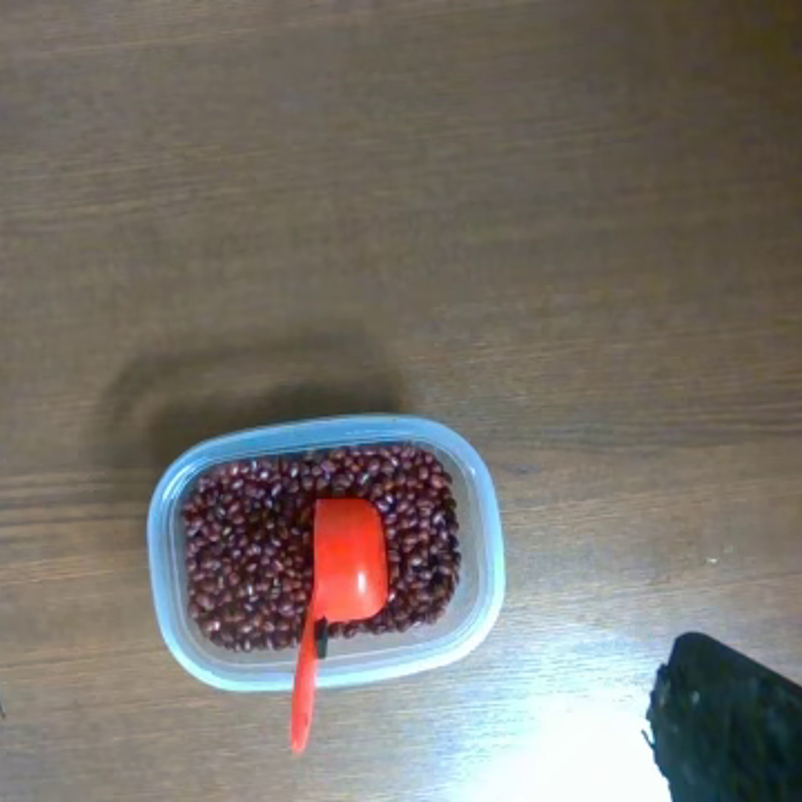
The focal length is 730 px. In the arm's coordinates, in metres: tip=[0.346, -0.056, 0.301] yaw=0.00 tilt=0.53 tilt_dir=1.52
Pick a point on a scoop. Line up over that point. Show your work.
Scoop: pixel (350, 542)
Going straight down, the gripper lands at: (307, 525)
Gap right in the image ≈ 0.020 m
Gap up in the image ≈ -0.006 m
Image right, in the arm's axes = (cos(yaw), sin(yaw)) = (cos(0.00), sin(0.00)) = (1.000, 0.000)
Image up, in the arm's axes = (-sin(yaw), cos(yaw)) = (0.000, 1.000)
Move = gap right × image right + gap up × image up = 0.020 × (1.000, 0.000) + (-0.006) × (0.000, 1.000) = (0.020, -0.006) m
New position = tip + move = (0.346, -0.056) + (0.020, -0.006) = (0.366, -0.062) m
Length of the move = √(0.020² + (-0.006)²) = 0.021 m
Already lined up (within 0.02 m)? 0.021 ≥ 0.02, so no
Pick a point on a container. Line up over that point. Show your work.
Container: pixel (368, 658)
Going straight down, the gripper lands at: (307, 525)
Gap right in the image ≈ 0.028 m
Gap up in the image ≈ -0.059 m
Image right, in the arm's axes = (cos(yaw), sin(yaw)) = (cos(0.00), sin(0.00)) = (1.000, 0.000)
Image up, in the arm's axes = (-sin(yaw), cos(yaw)) = (0.000, 1.000)
Move = gap right × image right + gap up × image up = 0.028 × (1.000, 0.000) + (-0.059) × (0.000, 1.000) = (0.028, -0.059) m
New position = tip + move = (0.346, -0.056) + (0.028, -0.059) = (0.374, -0.115) m
Length of the move = √(0.028² + (-0.059)²) = 0.065 m
Already lined up (within 0.02 m)? 0.065 ≥ 0.02, so no
